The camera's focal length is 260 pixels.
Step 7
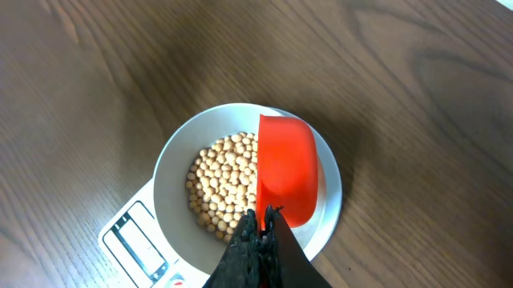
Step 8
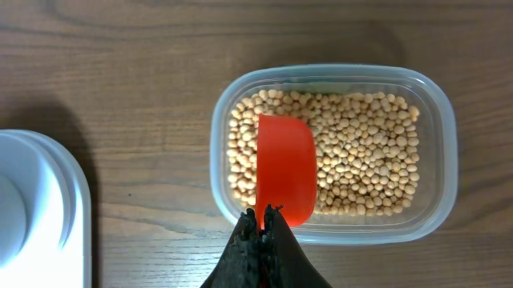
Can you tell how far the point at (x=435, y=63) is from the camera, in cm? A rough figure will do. 24 centimeters.
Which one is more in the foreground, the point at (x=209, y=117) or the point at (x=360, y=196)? The point at (x=360, y=196) is closer to the camera.
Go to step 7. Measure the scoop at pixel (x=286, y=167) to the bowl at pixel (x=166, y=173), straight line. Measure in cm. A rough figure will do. It comes to 10 centimeters.
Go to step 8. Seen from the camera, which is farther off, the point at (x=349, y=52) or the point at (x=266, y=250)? The point at (x=349, y=52) lies farther out.
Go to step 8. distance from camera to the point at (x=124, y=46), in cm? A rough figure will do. 26 centimeters, roughly.
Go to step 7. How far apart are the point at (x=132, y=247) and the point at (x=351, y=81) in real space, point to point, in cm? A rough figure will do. Somewhere around 27 centimeters.
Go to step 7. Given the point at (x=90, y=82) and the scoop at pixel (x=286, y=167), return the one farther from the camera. The point at (x=90, y=82) sits farther back.
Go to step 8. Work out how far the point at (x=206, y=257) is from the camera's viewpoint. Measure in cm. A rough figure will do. Approximately 25 centimeters.
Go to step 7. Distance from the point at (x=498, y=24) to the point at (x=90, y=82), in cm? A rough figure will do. Just about 45 centimeters.
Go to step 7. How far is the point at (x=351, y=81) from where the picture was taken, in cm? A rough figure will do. Looks like 27 centimeters.
